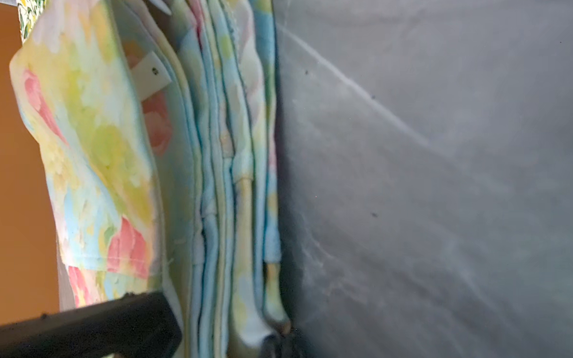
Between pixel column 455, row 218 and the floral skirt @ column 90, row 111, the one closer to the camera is pixel column 455, row 218.
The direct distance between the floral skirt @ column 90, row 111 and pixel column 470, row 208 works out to 11.5 centimeters.
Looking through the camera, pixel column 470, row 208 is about 6.2 centimeters away.
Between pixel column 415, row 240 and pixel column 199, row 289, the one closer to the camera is pixel column 415, row 240.
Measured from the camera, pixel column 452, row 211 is 6.4 centimeters away.
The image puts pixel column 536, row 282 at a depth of 5.5 centimeters.
